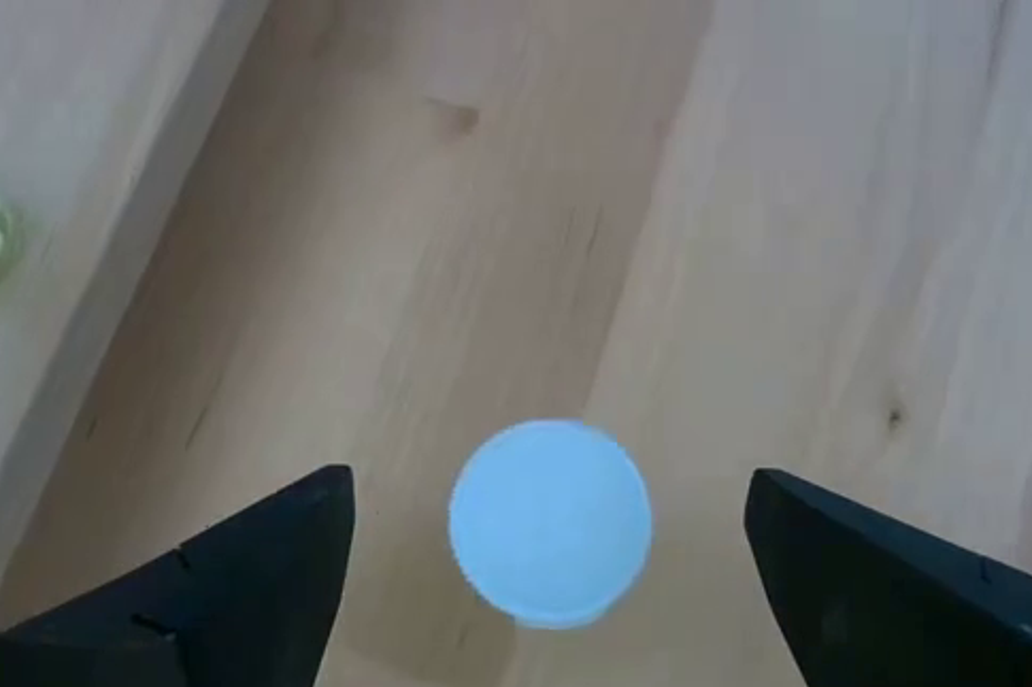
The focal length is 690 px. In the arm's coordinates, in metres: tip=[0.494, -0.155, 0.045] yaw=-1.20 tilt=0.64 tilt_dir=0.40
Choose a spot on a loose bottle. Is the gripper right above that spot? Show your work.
Loose bottle: at (550, 524)
Going straight down, the gripper lands at: (551, 508)
Offset right in the image: about -0.001 m
Offset up in the image: about -0.005 m
Image right, in the arm's axes = (cos(yaw), sin(yaw)) = (cos(-1.20), sin(-1.20)) = (0.362, -0.932)
Image up, in the arm's axes = (-sin(yaw), cos(yaw)) = (0.932, 0.362)
Move = offset right * image right + offset up * image up = -0.001 * (0.362, -0.932) + (-0.005) * (0.932, 0.362) = (-0.005, -0.001) m
New position = tip + move = (0.494, -0.155) + (-0.005, -0.001) = (0.489, -0.156) m
Length of the move = sqrt((-0.005)^2 + (-0.001)^2) = 0.005 m
Lined up (within 0.02 m)? 0.005 < 0.02, so yes
